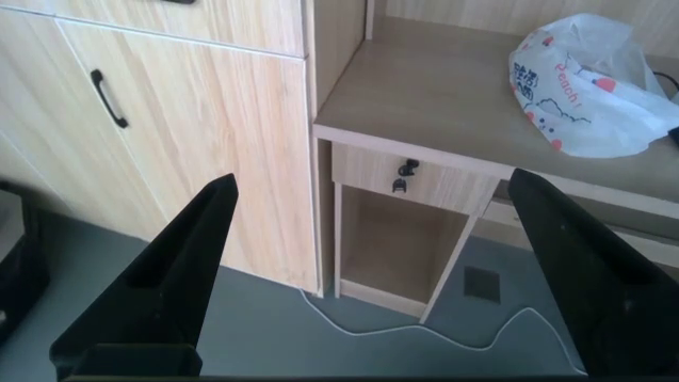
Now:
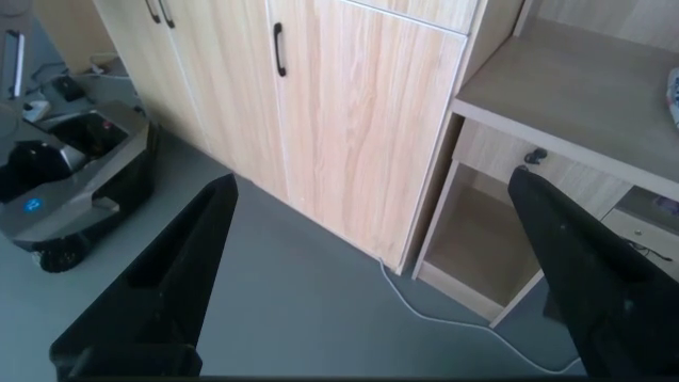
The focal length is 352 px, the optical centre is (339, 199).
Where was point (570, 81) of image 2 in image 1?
[426, 80]
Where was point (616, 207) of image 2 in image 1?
[493, 200]
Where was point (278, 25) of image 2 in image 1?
[96, 72]
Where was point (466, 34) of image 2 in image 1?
[303, 57]
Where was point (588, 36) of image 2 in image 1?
[436, 28]
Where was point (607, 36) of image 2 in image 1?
[452, 26]
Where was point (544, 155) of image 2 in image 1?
[416, 165]
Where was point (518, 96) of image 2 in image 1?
[378, 107]
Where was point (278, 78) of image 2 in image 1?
[120, 129]
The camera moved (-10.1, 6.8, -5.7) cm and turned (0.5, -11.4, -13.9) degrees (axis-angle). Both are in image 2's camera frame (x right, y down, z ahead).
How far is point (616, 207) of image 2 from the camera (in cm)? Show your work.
In image 1: (493, 200)
Lens distortion: small
Corrected for the turn = (493, 200) rotated by (-0.5, 11.4, 13.9) degrees = (579, 254)
Disparity in y = 254 − 207 = 47 px
Pixels from centre = 254 − 199 = 55 px
Depth = (focal length × move down − pixels from centre × move ahead) / disparity = (352 × 6.8 − 55 × (-5.7)) / 47 = (2393.6 − (-313.5)) / 47 = 2707.1 / 47 = 57.6 cm
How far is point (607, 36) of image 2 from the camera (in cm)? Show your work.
In image 1: (452, 26)
Lens distortion: small
Corrected for the turn = (452, 26) rotated by (-0.5, 11.4, 13.9) degrees = (578, 56)
Disparity in x = 578 − 607 = -29 px
Pixels from centre = 578 − 339 = 239 px
Depth = (focal length × move right − pixels from centre × move ahead) / disparity = (352 × (-10.1) − 239 × (-5.7)) / (-29) = (-3555.2 − (-1362.3)) / (-29) = -2192.9 / (-29) = 75.6 cm
